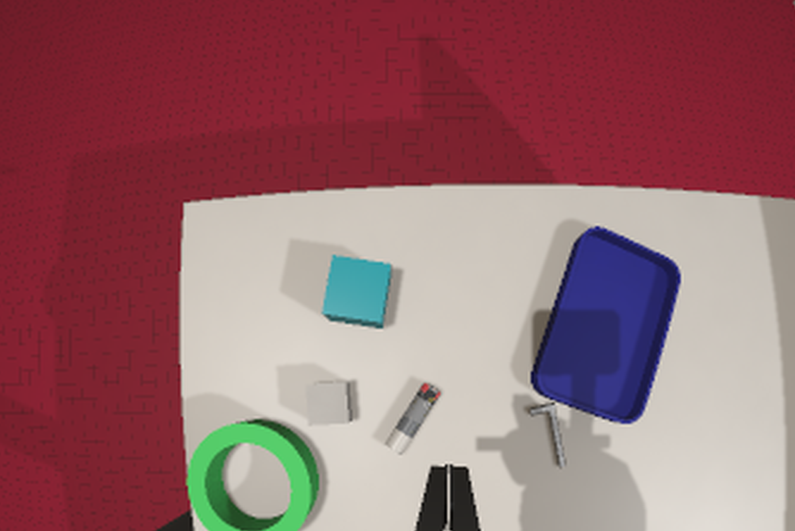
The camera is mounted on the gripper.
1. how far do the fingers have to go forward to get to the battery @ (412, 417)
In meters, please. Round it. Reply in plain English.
Ignoring sideways offset, the battery @ (412, 417) is ahead of the fingertips along the gripper's axis by 0.28 meters.
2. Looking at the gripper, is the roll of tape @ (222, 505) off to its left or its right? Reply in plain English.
Relative to the end effector, the roll of tape @ (222, 505) falls on the left.
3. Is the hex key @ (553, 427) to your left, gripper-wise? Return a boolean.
False
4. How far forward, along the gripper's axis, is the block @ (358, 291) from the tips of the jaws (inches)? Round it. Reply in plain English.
In the gripper's forward direction, the gap from the tips to the block @ (358, 291) measures 11 inches.
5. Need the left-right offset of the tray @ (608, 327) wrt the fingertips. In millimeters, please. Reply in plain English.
The left/right gap between the gripper fingers and the tray @ (608, 327) measures 150 millimeters right.
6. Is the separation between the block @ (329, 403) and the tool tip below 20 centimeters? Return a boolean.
False
